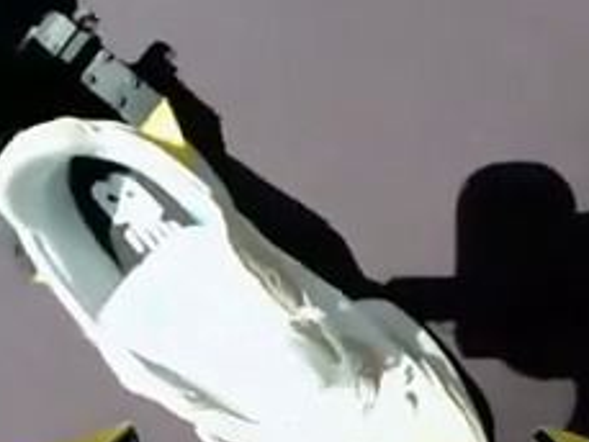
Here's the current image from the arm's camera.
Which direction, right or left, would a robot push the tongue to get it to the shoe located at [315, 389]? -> Right.
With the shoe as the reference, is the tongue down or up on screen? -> Up.
